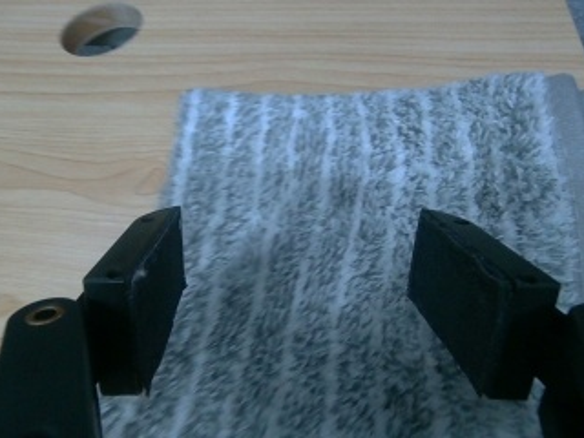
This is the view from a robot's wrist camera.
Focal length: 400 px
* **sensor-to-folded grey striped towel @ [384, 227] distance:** 0.13 meters
